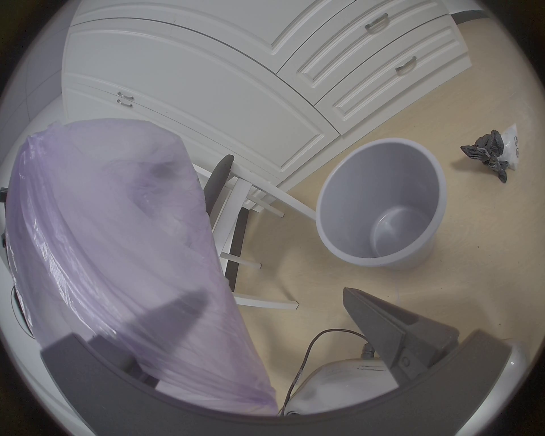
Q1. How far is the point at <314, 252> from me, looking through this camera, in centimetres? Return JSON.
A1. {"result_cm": 56.1}

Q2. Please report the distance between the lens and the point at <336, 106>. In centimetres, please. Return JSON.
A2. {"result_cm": 45.8}

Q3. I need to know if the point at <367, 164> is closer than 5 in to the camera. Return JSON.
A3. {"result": false}

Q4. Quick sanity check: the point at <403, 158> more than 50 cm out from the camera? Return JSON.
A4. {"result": false}

